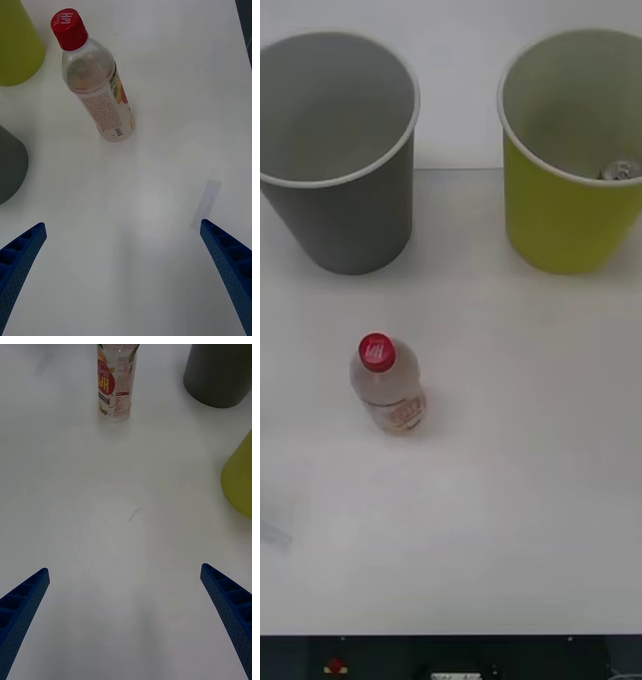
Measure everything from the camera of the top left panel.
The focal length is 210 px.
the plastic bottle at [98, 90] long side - 20 centimeters
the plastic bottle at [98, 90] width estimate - 6 centimeters
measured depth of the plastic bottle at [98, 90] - 25 centimeters
